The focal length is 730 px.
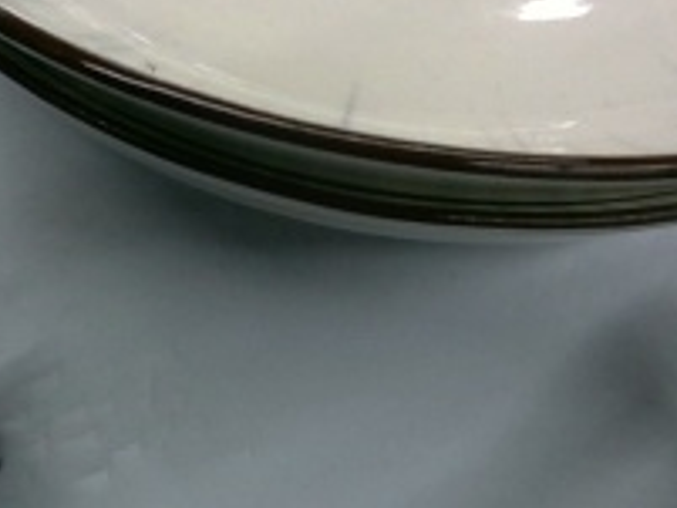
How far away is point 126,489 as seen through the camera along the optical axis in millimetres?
92

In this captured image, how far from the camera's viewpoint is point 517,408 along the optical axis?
0.333 feet

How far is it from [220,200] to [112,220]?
0.054ft

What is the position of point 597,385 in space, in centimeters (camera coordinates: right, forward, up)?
(3.6, 10.4, -1.8)

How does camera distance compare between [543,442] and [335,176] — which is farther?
[543,442]

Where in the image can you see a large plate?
(412, 18)

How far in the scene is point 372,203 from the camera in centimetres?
7.1

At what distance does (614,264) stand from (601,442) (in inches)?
1.08

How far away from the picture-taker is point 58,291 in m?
0.102

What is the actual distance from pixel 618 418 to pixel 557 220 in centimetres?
4.3

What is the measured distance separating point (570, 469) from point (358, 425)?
0.029 m

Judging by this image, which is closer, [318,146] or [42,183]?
[318,146]

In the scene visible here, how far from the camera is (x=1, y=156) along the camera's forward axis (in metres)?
0.110

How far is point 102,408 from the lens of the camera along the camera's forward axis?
0.096 metres

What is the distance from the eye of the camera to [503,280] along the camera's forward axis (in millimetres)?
110

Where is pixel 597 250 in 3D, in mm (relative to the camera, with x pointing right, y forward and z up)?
(39, 113, 0)

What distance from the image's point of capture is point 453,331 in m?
0.106
